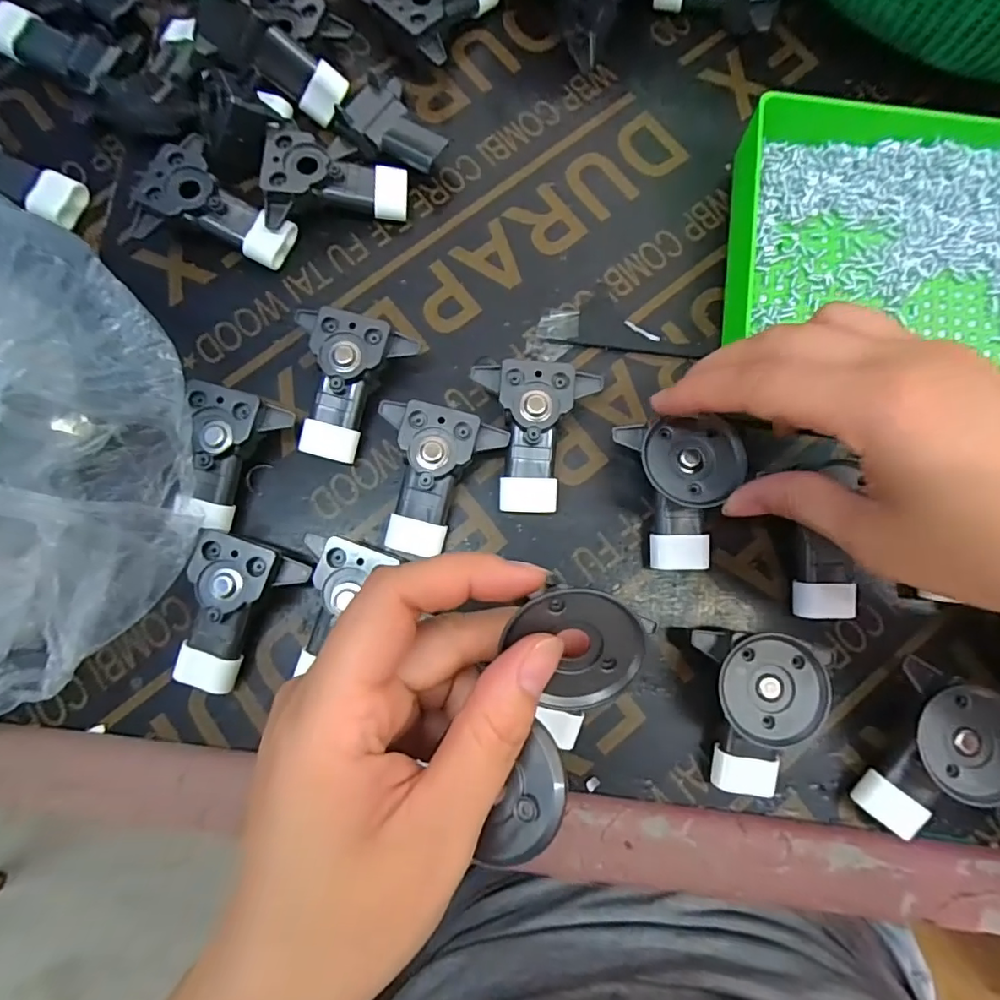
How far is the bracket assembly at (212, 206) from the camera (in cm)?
26.3
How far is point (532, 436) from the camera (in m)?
0.233
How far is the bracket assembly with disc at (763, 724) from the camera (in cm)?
22.4
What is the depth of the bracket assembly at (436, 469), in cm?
24.1
